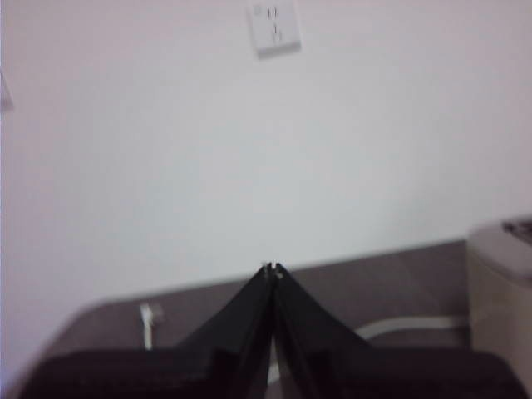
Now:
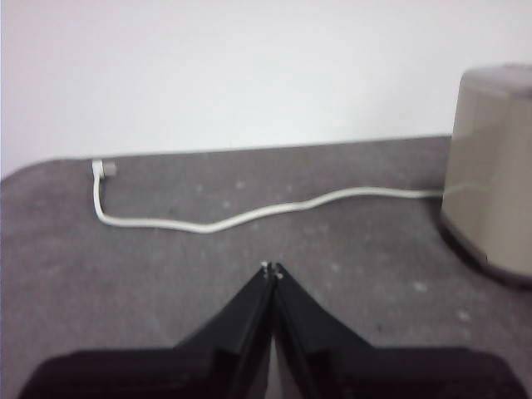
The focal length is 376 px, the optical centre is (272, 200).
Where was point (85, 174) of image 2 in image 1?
[135, 320]
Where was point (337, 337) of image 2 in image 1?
on the gripper
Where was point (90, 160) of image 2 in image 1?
[138, 303]
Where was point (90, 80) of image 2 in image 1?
[135, 230]
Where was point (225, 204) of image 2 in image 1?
hidden
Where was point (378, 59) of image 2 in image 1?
[389, 180]
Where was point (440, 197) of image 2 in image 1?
[468, 327]
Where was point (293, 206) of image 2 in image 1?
hidden
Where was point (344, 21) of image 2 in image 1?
[352, 154]
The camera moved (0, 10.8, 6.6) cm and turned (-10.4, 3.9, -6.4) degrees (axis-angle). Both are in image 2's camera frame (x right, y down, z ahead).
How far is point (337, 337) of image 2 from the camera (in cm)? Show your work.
Match in image 1: it moves with the camera, so can't triangulate
Depth ≈ 8.3 cm
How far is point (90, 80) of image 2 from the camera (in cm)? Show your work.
Match in image 1: (135, 230)
Lens distortion: small
With the camera's turn undone = (135, 230) rotated by (10.4, -3.9, 6.4) degrees = (106, 144)
Shift in y = 144 - 80 = 64 px
Pixels from centre = 144 - 200 = -56 px
Depth = (focal length × move down - pixels from centre × move ahead) / shift = (376 × 10.8 - (-56) × 6.6) / 64 = (4060.8 - (-369.6)) / 64 = 4430.4 / 64 = 69.2 cm
